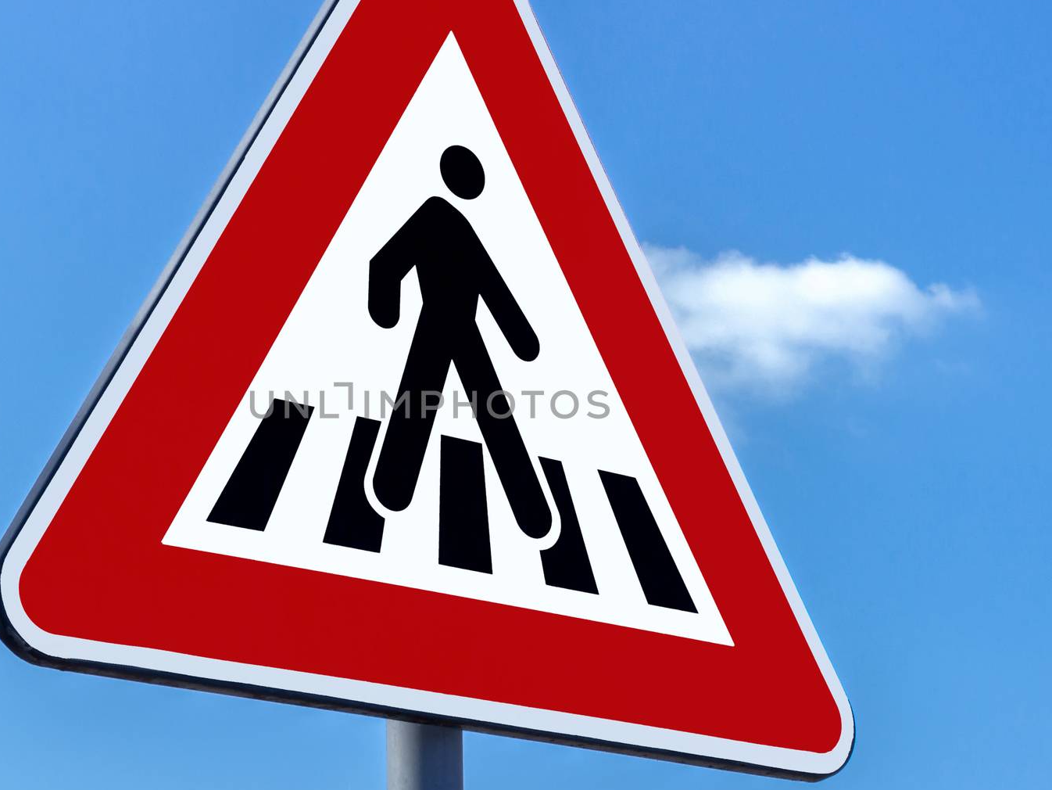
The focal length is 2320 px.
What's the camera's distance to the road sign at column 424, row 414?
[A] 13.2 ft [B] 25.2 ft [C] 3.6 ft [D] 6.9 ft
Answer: D
